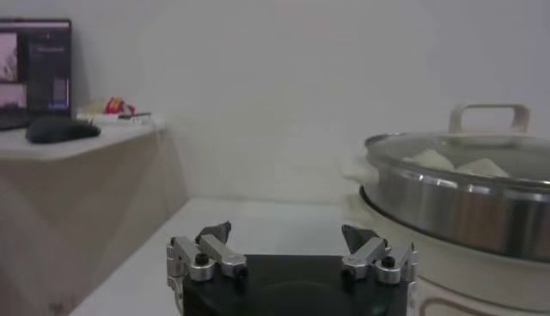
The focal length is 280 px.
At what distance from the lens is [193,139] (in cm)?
73.7

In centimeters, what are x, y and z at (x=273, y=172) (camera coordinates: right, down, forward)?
(-0.7, 3.3, 73.1)

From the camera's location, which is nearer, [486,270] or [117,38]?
[486,270]

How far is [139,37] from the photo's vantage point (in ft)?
2.27

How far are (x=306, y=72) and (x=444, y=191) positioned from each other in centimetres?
46.4

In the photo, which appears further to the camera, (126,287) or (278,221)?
(278,221)

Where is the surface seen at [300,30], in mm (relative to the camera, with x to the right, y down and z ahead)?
(55, -294, 644)

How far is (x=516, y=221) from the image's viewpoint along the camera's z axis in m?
0.24

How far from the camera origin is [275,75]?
674 millimetres

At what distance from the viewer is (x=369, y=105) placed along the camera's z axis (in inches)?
26.08

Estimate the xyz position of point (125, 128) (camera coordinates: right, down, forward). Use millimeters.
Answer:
(-335, -68, 623)

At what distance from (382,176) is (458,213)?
0.09 m

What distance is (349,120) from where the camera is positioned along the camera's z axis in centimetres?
67.7

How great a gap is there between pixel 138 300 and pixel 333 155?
500 millimetres

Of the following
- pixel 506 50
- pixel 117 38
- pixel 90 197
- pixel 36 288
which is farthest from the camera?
pixel 36 288

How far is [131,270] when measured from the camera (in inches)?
19.20

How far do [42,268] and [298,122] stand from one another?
959mm

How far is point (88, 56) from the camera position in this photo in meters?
0.72

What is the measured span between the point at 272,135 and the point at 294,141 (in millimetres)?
56

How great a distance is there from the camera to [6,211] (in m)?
0.88

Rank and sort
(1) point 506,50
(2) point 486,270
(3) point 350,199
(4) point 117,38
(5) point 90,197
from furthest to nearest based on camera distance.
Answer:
1. (5) point 90,197
2. (4) point 117,38
3. (1) point 506,50
4. (3) point 350,199
5. (2) point 486,270

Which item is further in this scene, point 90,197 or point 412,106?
point 90,197

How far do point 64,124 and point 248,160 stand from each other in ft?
1.28
